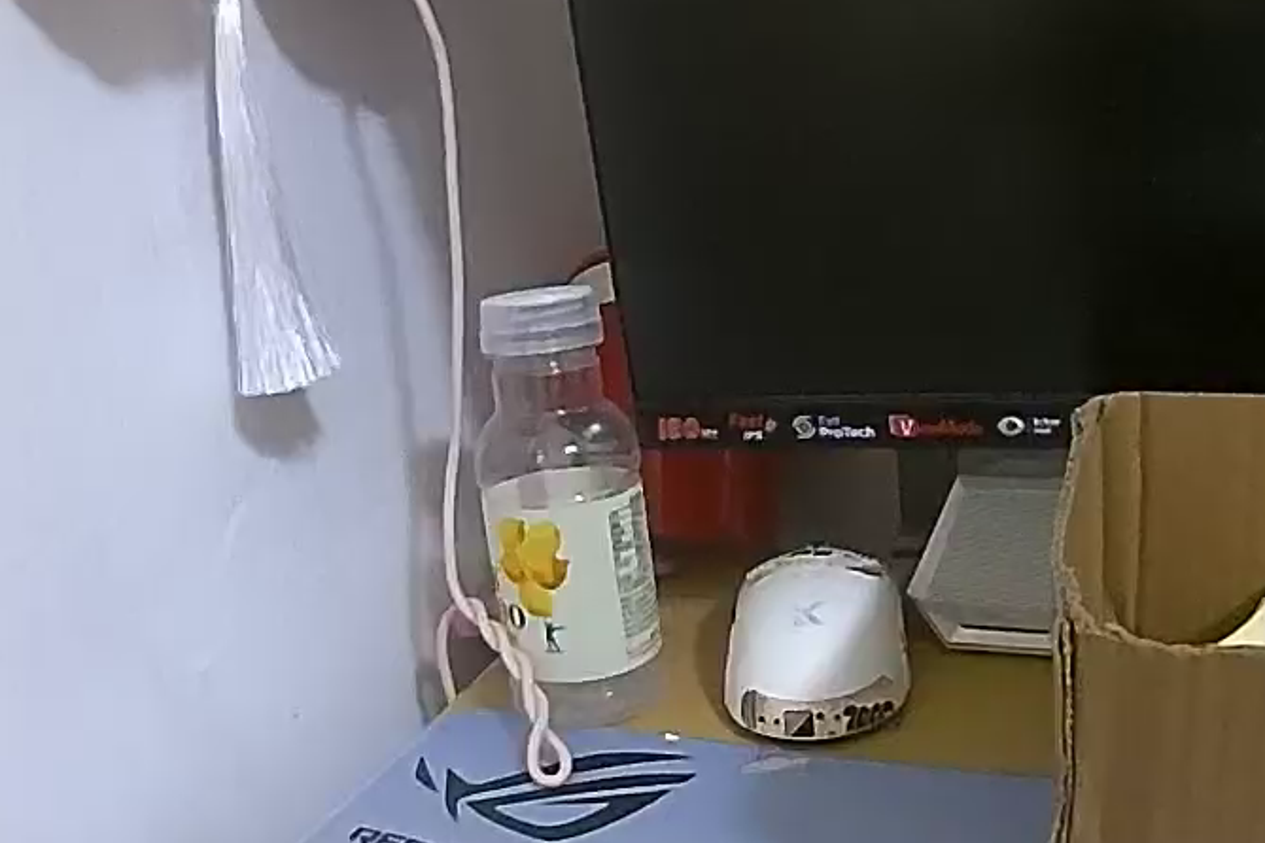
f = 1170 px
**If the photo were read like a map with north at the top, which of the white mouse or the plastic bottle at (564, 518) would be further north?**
the plastic bottle

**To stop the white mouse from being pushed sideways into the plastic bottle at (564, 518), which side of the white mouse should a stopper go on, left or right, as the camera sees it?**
left

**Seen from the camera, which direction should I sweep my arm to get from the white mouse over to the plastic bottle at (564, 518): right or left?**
left

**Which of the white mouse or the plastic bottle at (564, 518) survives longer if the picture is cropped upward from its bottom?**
the plastic bottle

